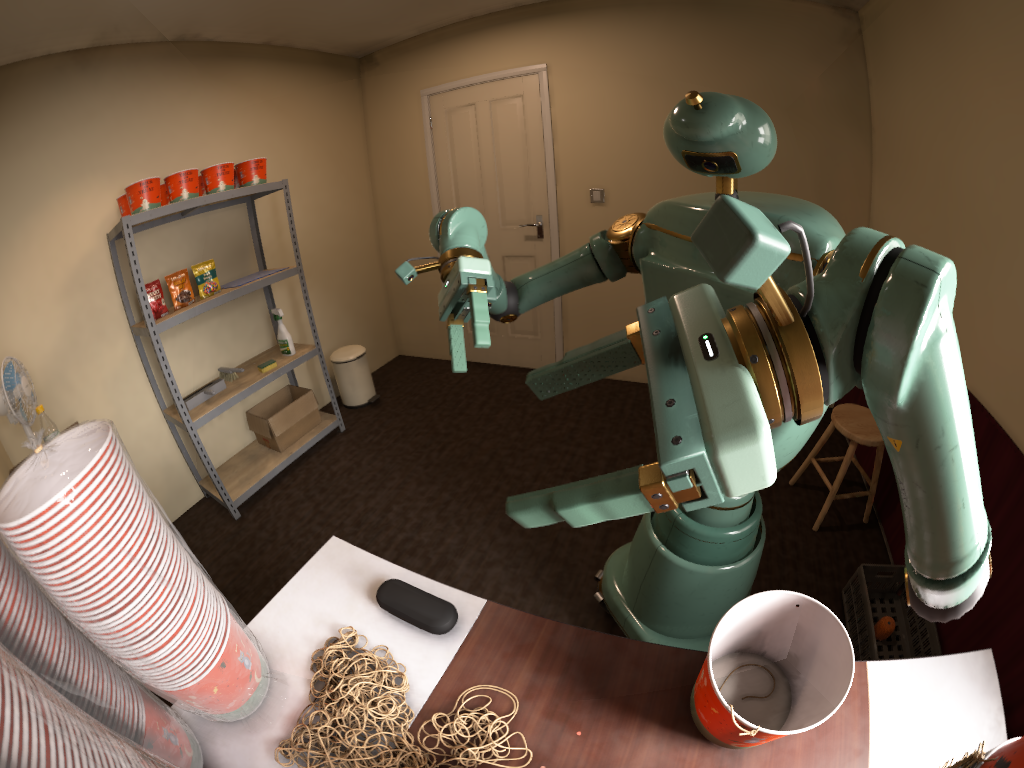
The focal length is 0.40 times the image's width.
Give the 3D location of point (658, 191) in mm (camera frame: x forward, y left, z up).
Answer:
(2014, -826, 1086)

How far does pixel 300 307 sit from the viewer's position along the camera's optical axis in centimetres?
234.7

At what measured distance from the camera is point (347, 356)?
7.962 feet

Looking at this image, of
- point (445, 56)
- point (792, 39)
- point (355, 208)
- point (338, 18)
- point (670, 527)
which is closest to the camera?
point (670, 527)

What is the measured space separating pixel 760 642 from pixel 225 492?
2093 millimetres

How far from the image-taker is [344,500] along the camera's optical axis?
5.853 feet

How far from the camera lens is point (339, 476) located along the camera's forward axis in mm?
1950

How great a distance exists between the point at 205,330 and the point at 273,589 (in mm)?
1384

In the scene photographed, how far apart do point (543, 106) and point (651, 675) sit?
2.571 meters

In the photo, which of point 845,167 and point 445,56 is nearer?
point 845,167

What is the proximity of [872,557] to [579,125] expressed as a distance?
2.630 metres

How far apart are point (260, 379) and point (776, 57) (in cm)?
320.7

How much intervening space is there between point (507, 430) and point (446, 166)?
177.8cm

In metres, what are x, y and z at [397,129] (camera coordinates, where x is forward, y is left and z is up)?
(2.422, 0.815, 1.812)

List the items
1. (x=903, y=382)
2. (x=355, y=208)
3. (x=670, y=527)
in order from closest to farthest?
(x=903, y=382), (x=670, y=527), (x=355, y=208)

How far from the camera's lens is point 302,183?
7.044 feet

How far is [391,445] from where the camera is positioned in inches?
85.82

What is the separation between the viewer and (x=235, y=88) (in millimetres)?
1488

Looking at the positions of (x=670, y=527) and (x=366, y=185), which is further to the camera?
(x=366, y=185)

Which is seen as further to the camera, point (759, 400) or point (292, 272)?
point (292, 272)

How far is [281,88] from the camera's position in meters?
1.764

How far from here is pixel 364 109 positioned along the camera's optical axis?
2427 mm

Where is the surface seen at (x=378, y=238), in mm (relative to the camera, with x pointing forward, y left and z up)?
(2912, 1041, 1134)
